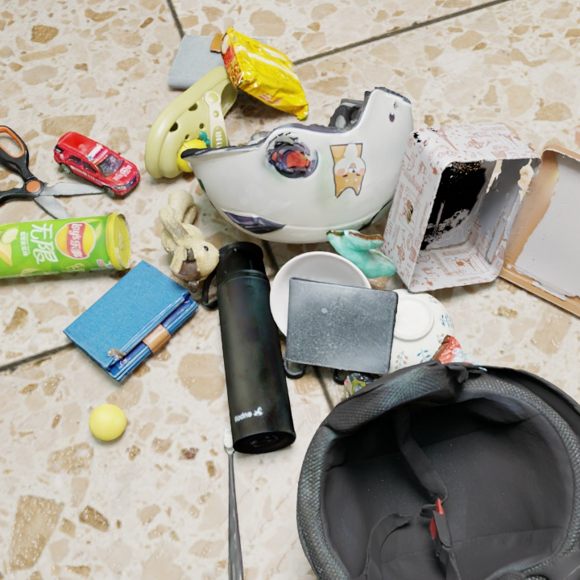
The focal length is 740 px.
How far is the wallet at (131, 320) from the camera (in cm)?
87.9
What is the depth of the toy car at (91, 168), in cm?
98.2
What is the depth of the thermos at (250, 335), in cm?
84.6
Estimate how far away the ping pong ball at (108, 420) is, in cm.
81.5
